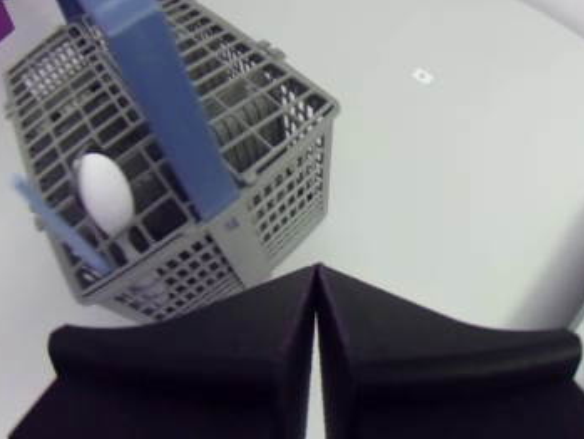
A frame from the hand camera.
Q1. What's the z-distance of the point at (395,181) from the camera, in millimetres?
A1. About 289 millimetres.

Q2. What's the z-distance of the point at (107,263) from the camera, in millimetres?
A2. About 143 millimetres.

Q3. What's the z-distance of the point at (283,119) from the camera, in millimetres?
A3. About 173 millimetres.

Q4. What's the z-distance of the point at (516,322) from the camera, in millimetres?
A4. About 230 millimetres.

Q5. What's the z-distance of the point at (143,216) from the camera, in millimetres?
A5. About 146 millimetres.

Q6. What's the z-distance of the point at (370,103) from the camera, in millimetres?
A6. About 327 millimetres.

